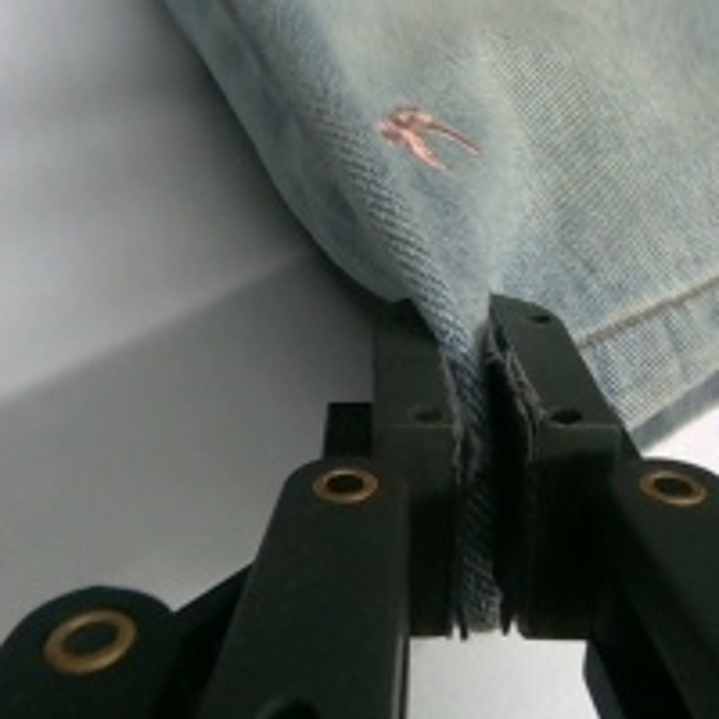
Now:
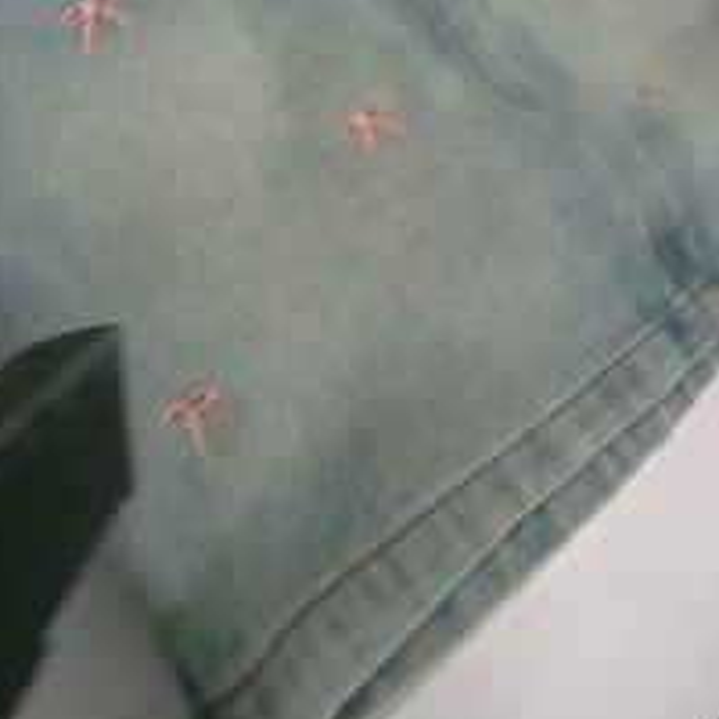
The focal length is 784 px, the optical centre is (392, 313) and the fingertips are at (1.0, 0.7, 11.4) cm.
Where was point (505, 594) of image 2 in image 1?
[690, 429]
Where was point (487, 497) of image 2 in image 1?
[703, 322]
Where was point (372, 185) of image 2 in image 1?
out of view
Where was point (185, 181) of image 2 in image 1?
out of view
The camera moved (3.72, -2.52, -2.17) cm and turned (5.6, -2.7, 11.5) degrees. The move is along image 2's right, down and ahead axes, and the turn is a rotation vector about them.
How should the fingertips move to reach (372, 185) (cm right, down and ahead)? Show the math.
In image 1: out of view, so can't triangulate
Estimated depth ~ 22.3 cm
Right of the camera = (x - centre x) * depth / focal length = (372 - 392) * 22.3 / 784 = -0.6 cm
Down from the camera = (y - centre y) * depth / focal length = (185 - 313) * 22.3 / 784 = -3.6 cm
Offset = (right, down, depth) - fingertips = (-0.6, -3.6, 22.3) - (1.0, 0.7, 11.4) = (-1.6, -4.3, 10.9) cm
Is that point where the fingertips would close? no
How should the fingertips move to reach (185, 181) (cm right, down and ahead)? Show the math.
In image 1: out of view, so can't triangulate
Estimated depth ~ 20.3 cm
Right of the camera = (x - centre x) * depth / focal length = (185 - 392) * 20.3 / 784 = -5.4 cm
Down from the camera = (y - centre y) * depth / focal length = (181 - 313) * 20.3 / 784 = -3.4 cm
Offset = (right, down, depth) - fingertips = (-5.4, -3.4, 20.3) - (1.0, 0.7, 11.4) = (-6.4, -4.1, 8.9) cm
Is that point where the fingertips would close? no
